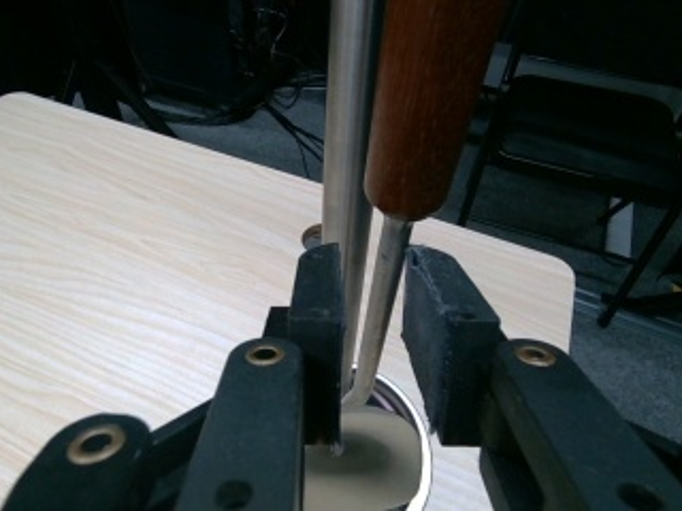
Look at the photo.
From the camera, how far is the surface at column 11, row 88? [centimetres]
roughly 129.7cm
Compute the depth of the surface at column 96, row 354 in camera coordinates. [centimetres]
roughly 38.1cm
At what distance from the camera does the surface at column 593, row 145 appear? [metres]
roughly 1.004m
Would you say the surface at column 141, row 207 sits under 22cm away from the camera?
no
